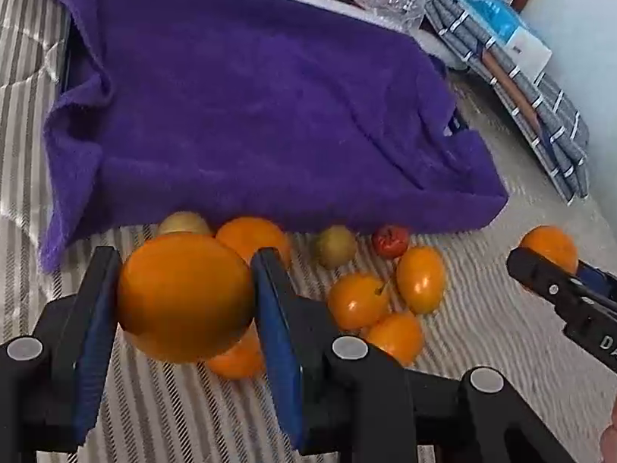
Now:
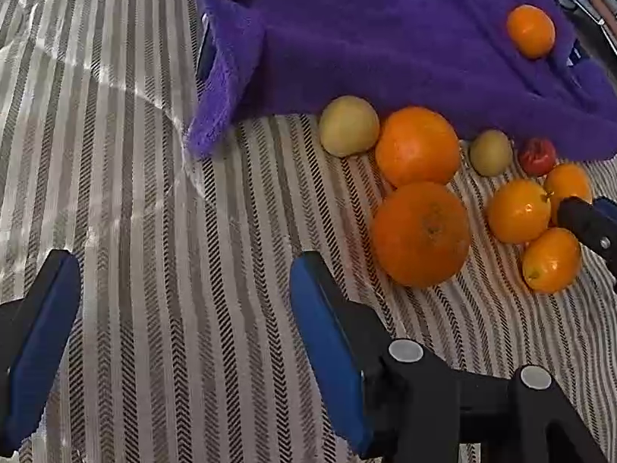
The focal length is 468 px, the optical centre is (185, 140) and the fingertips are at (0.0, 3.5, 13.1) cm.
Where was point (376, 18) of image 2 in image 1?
[241, 116]
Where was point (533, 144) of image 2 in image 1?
[385, 230]
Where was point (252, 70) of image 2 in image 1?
[85, 203]
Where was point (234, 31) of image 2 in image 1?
[70, 170]
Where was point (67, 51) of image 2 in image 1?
out of view
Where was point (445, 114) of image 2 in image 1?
[279, 220]
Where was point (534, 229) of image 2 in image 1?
[370, 317]
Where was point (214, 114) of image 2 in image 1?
[56, 238]
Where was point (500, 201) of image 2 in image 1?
[337, 293]
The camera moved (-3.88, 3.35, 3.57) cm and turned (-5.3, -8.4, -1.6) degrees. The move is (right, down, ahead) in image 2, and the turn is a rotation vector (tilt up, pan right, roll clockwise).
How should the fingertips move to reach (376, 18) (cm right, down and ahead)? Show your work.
In image 1: (241, 116)
Lens distortion: too large to triangulate
Depth by eye ~ 26.0 cm
Right of the camera ~ 11.6 cm
Down from the camera ~ -7.4 cm
From the fingertips = (right, down, depth) - fingertips = (11.6, -7.4, 26.0) - (0.0, 3.5, 13.1) = (11.6, -10.9, 12.9) cm
Would closing now pinch that exact spot? no
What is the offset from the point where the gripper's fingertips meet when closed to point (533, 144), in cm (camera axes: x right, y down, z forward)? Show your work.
In image 1: (385, 230)
Lens distortion: too large to triangulate
Depth by eye ~ 21.5 cm
Right of the camera ~ 20.1 cm
Down from the camera ~ 0.2 cm
From the fingertips = (right, down, depth) - fingertips = (20.1, 0.2, 21.5) - (0.0, 3.5, 13.1) = (20.1, -3.3, 8.4) cm
Would closing now pinch that exact spot? no
